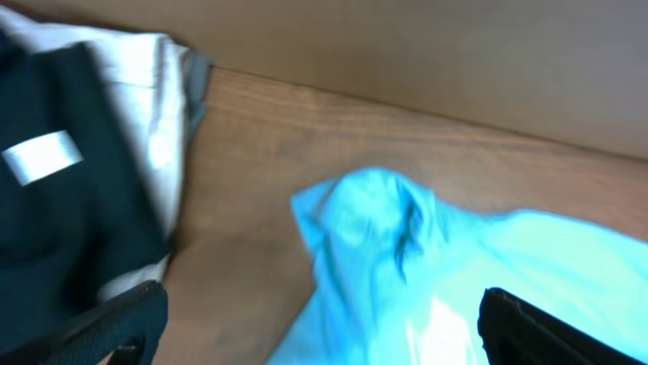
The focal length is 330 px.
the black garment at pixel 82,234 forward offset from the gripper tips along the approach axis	11.3 cm
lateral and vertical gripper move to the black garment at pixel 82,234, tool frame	Left: 16.5 cm and down: 5.7 cm
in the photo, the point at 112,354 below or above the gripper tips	Below
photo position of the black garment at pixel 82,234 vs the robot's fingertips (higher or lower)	Higher
